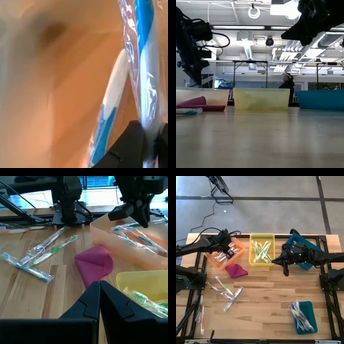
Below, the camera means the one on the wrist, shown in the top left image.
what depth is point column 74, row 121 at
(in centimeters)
20.7cm

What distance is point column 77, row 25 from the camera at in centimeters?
20.8cm

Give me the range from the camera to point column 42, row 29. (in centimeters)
20.3cm

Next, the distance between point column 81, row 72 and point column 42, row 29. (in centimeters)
4.7cm

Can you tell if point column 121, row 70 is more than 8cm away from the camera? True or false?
True

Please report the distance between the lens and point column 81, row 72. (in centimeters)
21.3cm

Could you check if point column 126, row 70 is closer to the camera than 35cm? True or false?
True

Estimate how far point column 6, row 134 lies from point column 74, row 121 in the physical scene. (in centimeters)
5.4cm

